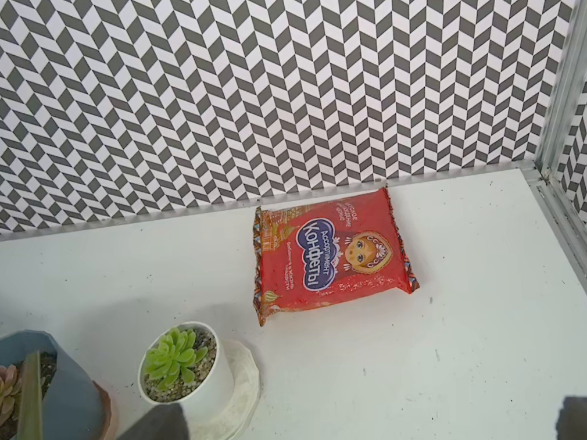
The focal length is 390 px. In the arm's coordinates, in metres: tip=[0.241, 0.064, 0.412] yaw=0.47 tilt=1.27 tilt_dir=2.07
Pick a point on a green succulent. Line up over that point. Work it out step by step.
Green succulent: pixel (175, 357)
Going straight down, the gripper lands: below the picture
Error right in the picture ≈ -0.223 m
Error up in the picture ≈ 0.160 m
Picture right, in the arm's axes = (cos(yaw), sin(yaw)) = (cos(0.47), sin(0.47)) = (0.892, 0.453)
Picture up, in the arm's axes = (-sin(yaw), cos(yaw)) = (-0.453, 0.892)
Move = error right × picture right + error up × picture up = -0.223 × (0.892, 0.453) + 0.160 × (-0.453, 0.892) = (-0.271, 0.042) m
New position = tip + move = (0.241, 0.064) + (-0.271, 0.042) = (-0.030, 0.106) m
Distance to move = √((-0.271)² + 0.042²) = 0.274 m
Lined up before moving (within 0.02 m)? 0.274 ≥ 0.02, so no
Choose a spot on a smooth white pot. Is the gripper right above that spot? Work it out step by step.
Smooth white pot: pixel (211, 382)
Going straight down, the gripper lands: below the picture
Error right in the picture ≈ -0.181 m
Error up in the picture ≈ 0.140 m
Picture right, in the arm's axes = (cos(yaw), sin(yaw)) = (cos(0.47), sin(0.47)) = (0.892, 0.453)
Picture up, in the arm's axes = (-sin(yaw), cos(yaw)) = (-0.453, 0.892)
Move = error right × picture right + error up × picture up = -0.181 × (0.892, 0.453) + 0.140 × (-0.453, 0.892) = (-0.225, 0.043) m
New position = tip + move = (0.241, 0.064) + (-0.225, 0.043) = (0.016, 0.107) m
Distance to move = √((-0.225)² + 0.043²) = 0.229 m
Lined up (within 0.02 m)? 0.229 ≥ 0.02, so no
